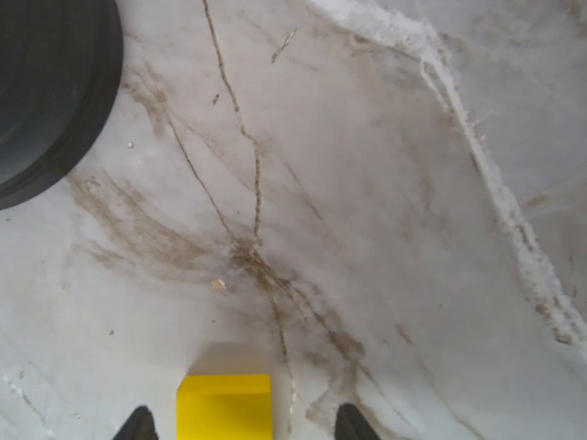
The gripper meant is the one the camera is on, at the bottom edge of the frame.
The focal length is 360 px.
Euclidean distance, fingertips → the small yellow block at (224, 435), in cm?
approx. 2.2 centimeters
